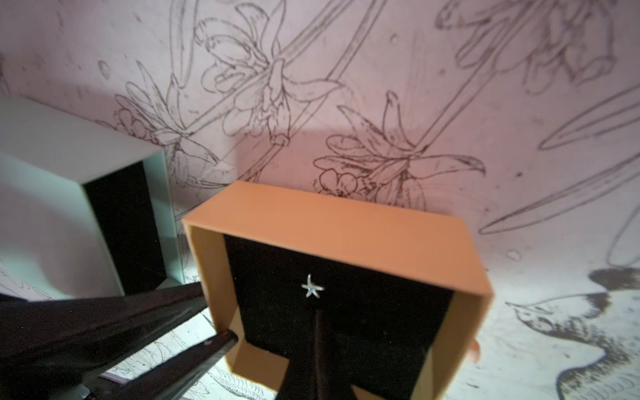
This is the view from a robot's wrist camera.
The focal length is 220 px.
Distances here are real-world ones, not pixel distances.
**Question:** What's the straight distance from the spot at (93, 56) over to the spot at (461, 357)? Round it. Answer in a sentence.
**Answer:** The spot at (93, 56) and the spot at (461, 357) are 17 centimeters apart.

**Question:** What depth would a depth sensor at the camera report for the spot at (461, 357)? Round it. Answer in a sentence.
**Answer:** From where the picture was taken, the spot at (461, 357) is about 6 centimeters away.

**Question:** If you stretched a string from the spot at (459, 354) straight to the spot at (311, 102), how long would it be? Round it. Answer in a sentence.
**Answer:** The distance of the spot at (459, 354) from the spot at (311, 102) is about 8 centimeters.

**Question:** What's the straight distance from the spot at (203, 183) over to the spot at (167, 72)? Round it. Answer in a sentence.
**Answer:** The actual distance between the spot at (203, 183) and the spot at (167, 72) is close to 4 centimeters.

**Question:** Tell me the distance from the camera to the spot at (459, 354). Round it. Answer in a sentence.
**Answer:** Seen from the camera, the spot at (459, 354) lies at a depth of 6 centimeters.

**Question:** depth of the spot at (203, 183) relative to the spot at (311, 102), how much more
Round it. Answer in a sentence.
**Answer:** The camera's distance to the spot at (203, 183) is greater than its distance to the spot at (311, 102) by 3 centimeters.

